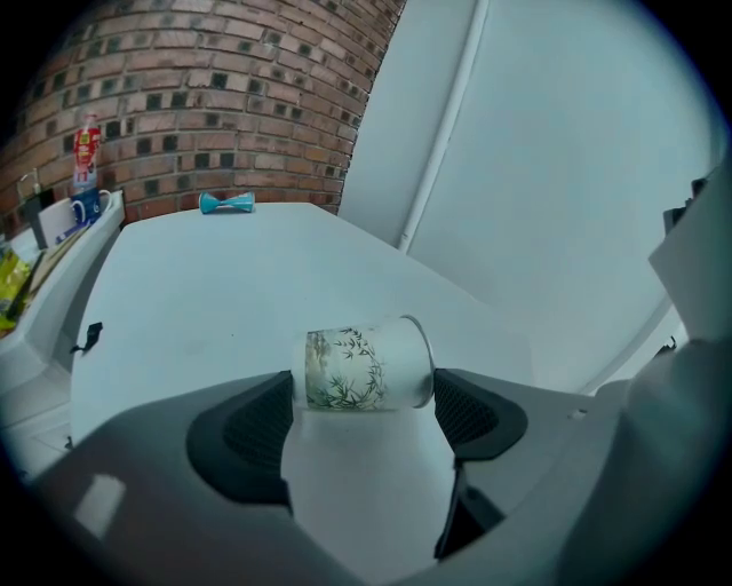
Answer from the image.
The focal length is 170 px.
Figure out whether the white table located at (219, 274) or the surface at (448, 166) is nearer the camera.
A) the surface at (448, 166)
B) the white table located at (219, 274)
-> B
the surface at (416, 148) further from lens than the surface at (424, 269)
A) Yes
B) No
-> A
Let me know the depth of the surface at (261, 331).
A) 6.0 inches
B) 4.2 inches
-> A
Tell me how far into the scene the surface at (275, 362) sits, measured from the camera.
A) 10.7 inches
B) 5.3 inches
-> B
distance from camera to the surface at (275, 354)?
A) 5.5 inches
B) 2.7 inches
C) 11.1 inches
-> A
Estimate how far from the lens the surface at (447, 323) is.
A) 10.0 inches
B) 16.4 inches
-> A
